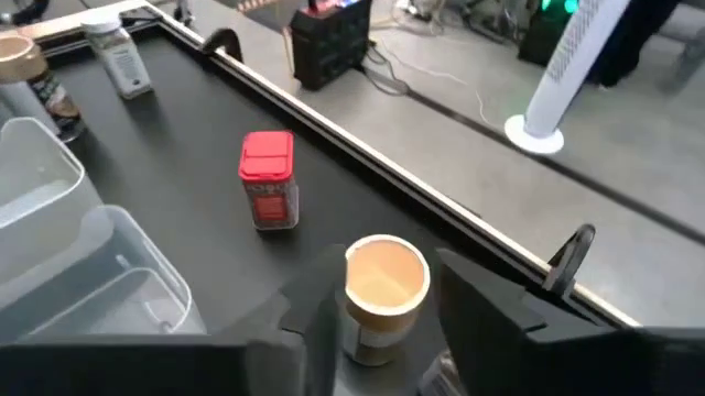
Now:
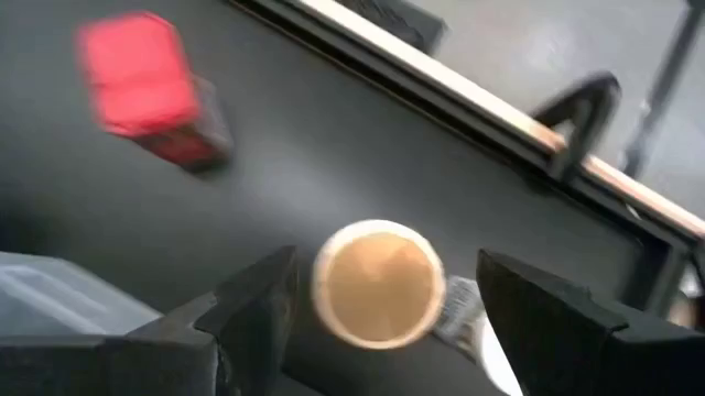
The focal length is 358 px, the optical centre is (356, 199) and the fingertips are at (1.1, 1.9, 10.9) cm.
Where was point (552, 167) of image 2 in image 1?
[545, 282]
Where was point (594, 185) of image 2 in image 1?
[577, 300]
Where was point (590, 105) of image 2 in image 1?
[574, 243]
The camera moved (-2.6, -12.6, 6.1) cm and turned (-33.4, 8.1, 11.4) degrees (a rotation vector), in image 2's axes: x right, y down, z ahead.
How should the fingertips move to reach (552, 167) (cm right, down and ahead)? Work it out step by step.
Match in image 1: (545, 282)
Lens distortion: small
With the camera's turn undone = (545, 282) rotated by (33.4, -8.1, -11.4) degrees = (485, 33)
Parallax in y = 33 - 167 = -134 px
Pixels from centre = 33 - 199 = -166 px
Depth = (focal length * move down - pixels from centre * move ahead) / parallax = (358 * (-12.6) - (-166) * 6.1) / (-134) = (-4510.8 - (-1012.6)) / (-134) = -3498.2 / (-134) = 26.1 cm
Right of the camera = (x - centre x) * depth / focal length = (552 - 356) * 26.1 / 358 = 14.3 cm
Down from the camera = (y - centre y) * depth / focal length = (167 - 199) * 26.1 / 358 = -2.3 cm
From the fingertips = (right, down, depth) - fingertips = (14.3, -2.3, 26.1) - (1.1, 1.9, 10.9) = (13.2, -4.2, 15.2) cm
Would closing now pinch that exact spot? no
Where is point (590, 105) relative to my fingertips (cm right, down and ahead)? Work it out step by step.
Match in image 1: (574, 243)
Lens distortion: small
With the camera's turn undone = (574, 243) rotated by (33.4, -8.1, -11.4) degrees = (516, -17)
Parallax in y = -17 - 105 = -122 px
Pixels from centre = -17 - 199 = -216 px
Depth = (focal length * move down - pixels from centre * move ahead) / parallax = (358 * (-12.6) - (-216) * 6.1) / (-122) = (-4510.8 - (-1317.6)) / (-122) = -3193.2 / (-122) = 26.2 cm
Right of the camera: about 17.4 cm
Down from the camera: about -7.0 cm
From the fingertips = (right, down, depth) - fingertips = (17.4, -7.0, 26.2) - (1.1, 1.9, 10.9) = (16.3, -8.9, 15.3) cm
Would closing now pinch that exact spot? no
